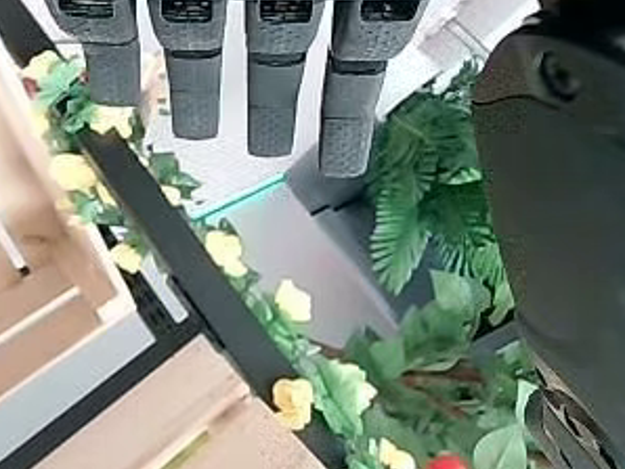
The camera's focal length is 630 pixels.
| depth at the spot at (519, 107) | 7.9 cm |
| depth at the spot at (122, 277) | 56.9 cm |
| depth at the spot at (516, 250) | 9.6 cm |
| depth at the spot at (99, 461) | 39.4 cm |
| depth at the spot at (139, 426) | 40.8 cm |
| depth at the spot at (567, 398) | 10.8 cm |
